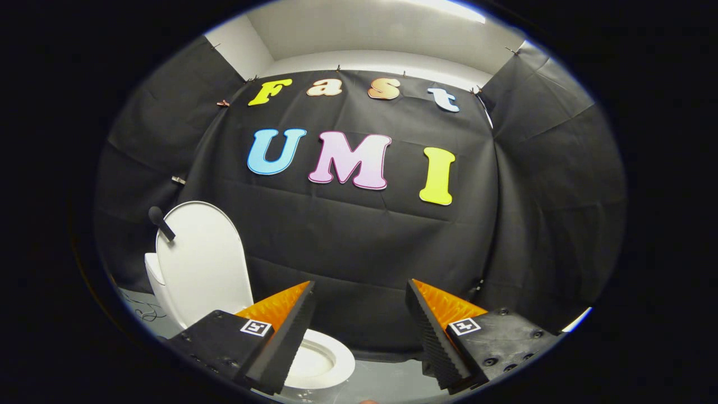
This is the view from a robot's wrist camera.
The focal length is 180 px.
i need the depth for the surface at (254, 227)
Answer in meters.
0.763 m
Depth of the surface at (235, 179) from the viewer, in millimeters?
813 mm
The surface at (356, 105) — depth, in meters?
0.902 m
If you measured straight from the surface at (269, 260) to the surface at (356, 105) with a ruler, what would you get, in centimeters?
104.1 cm
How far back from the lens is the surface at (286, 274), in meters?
0.721 m
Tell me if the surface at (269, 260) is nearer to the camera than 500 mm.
no
